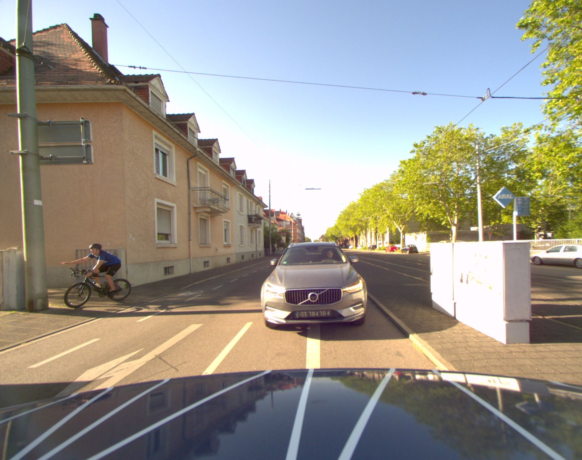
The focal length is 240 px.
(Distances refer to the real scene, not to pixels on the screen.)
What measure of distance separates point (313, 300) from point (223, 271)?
13646 mm

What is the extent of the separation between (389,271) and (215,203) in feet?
37.7

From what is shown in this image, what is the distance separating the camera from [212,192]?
1814 cm

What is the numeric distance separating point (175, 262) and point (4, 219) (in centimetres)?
602

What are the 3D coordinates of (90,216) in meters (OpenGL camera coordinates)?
(-7.63, 0.47, -10.02)

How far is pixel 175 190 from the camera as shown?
44.3 ft

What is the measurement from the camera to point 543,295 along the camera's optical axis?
591 cm

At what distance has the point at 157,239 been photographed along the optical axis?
484 inches

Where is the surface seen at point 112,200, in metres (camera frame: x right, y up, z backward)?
(-6.75, 1.07, -9.98)

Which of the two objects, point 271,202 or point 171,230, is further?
point 271,202

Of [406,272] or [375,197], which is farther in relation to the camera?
[375,197]

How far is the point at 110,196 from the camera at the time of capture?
997cm

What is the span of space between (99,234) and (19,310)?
160 inches

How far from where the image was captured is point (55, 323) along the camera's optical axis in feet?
19.6

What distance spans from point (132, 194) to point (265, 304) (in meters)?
9.14

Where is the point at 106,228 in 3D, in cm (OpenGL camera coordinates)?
(-702, 3, -994)

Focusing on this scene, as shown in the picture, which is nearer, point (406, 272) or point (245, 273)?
point (406, 272)

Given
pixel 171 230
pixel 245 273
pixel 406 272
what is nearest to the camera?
pixel 406 272

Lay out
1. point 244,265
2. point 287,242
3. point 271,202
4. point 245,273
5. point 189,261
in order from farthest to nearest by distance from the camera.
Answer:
point 287,242
point 271,202
point 244,265
point 245,273
point 189,261

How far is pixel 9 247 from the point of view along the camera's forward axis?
1029 cm

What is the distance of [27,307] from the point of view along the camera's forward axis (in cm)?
625

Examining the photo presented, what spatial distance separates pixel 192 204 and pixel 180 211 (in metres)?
1.44

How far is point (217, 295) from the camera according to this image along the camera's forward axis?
29.4 feet
